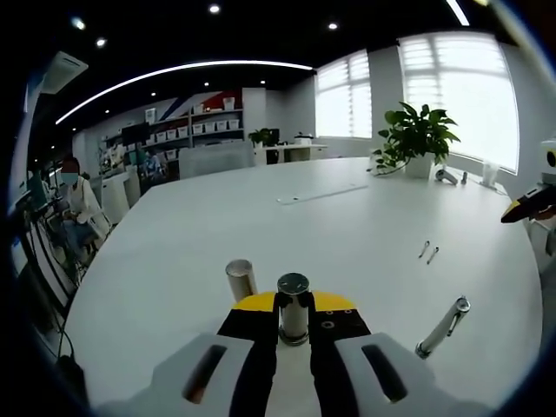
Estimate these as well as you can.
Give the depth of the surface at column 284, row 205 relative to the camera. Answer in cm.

about 41.6 centimeters

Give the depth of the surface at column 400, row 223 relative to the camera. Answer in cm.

about 30.8 centimeters

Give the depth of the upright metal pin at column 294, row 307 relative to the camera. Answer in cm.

about 10.2 centimeters

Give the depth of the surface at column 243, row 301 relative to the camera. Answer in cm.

about 9.2 centimeters

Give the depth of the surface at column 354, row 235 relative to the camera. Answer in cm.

about 28.0 centimeters

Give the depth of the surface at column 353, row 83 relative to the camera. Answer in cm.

about 270.3 centimeters

